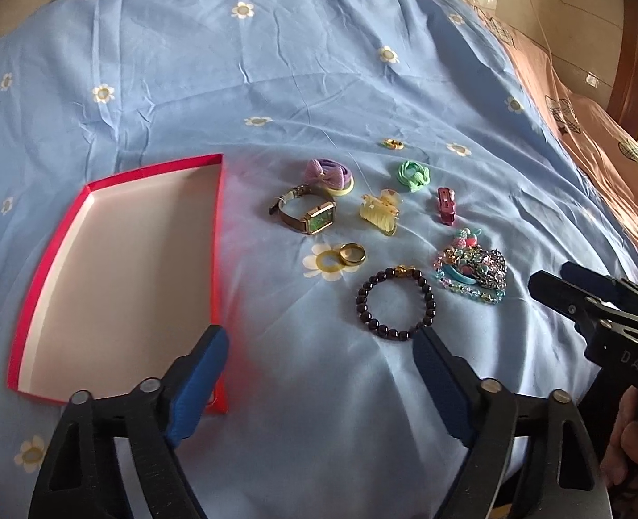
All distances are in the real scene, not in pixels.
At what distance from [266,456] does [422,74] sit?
2.247 feet

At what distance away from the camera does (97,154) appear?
1.152ft

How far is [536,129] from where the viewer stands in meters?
0.421

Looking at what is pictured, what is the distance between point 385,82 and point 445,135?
176 mm

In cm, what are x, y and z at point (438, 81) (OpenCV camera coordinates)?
(27.4, -40.6, 49.1)

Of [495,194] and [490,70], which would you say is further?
[490,70]

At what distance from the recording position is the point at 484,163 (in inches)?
13.37

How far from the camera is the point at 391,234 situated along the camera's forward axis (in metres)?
0.250

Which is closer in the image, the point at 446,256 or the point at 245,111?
the point at 446,256

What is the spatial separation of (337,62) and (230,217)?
1.388 feet

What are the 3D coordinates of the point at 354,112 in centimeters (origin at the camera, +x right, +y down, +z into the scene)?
(6.3, -25.9, 43.6)

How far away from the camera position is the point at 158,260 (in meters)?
0.224

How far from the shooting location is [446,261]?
0.725 feet

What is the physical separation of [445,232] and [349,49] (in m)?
0.462

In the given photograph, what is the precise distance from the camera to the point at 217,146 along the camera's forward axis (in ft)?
1.107

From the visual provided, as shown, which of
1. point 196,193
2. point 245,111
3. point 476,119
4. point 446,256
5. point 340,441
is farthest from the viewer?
point 476,119

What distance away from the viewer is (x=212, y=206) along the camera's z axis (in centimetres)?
27.3

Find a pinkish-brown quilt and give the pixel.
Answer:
(609, 150)
